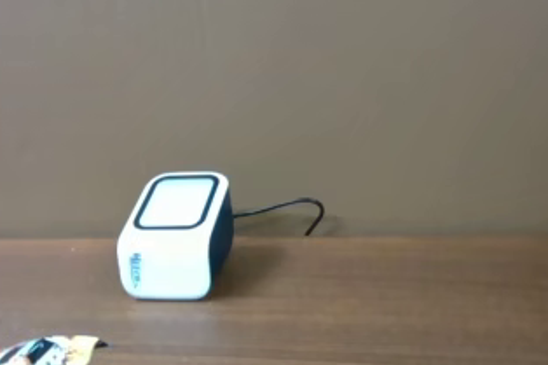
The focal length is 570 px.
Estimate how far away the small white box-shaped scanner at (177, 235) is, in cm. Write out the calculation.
Actual size ≈ 10.3 cm
Edge pixels: (121, 235), (232, 235)
Size in the image = 232 - 121 = 111 px
Distance = focal length · actual size / size in the image = 570 · 10.3 / 111 = 52.9 cm
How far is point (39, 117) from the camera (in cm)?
64.2
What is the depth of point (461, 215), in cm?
61.9
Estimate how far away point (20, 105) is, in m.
0.64
